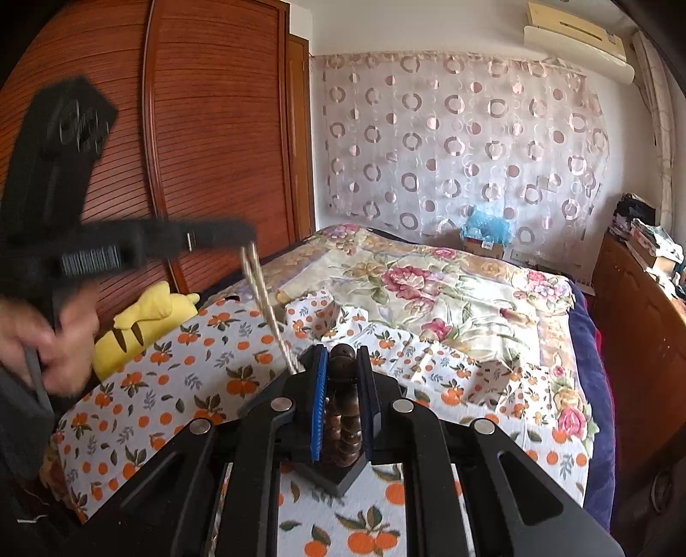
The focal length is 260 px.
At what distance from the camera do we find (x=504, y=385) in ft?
1.700

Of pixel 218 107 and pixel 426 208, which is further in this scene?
pixel 426 208

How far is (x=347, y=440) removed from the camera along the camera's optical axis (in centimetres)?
13.2

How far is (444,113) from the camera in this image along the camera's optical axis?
145.7 cm

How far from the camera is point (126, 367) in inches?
13.12

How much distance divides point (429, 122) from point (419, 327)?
1.543 metres

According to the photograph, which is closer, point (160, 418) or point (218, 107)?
point (160, 418)

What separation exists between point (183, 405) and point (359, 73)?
227.1 centimetres

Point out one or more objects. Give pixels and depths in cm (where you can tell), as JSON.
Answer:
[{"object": "orange-print cloth", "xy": [180, 377], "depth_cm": 33.2}, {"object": "dark wooden bead bracelet", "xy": [343, 411]}]

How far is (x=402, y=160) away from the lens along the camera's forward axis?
179.2cm

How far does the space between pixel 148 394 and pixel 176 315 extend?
1.290ft

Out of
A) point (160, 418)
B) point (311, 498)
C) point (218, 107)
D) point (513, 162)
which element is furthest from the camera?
point (513, 162)

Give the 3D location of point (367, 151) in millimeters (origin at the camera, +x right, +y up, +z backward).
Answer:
(207, 1088, -1888)

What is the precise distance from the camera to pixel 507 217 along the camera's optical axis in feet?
5.244

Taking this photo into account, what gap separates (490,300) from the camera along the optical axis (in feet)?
3.074

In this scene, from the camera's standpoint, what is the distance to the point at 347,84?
1.649m

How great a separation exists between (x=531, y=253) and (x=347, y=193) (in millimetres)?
1572

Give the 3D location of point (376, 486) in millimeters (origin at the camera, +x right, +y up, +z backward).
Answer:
(35, -198, -210)
